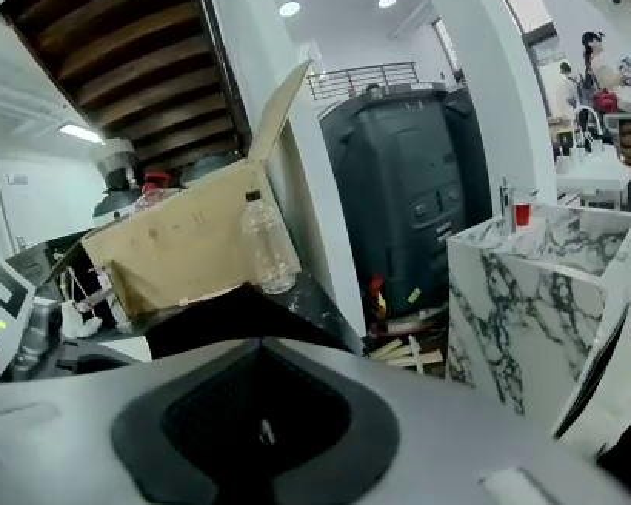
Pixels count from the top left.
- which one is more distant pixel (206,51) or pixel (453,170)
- pixel (206,51)
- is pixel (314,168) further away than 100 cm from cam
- no
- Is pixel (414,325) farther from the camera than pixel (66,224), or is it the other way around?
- pixel (66,224)
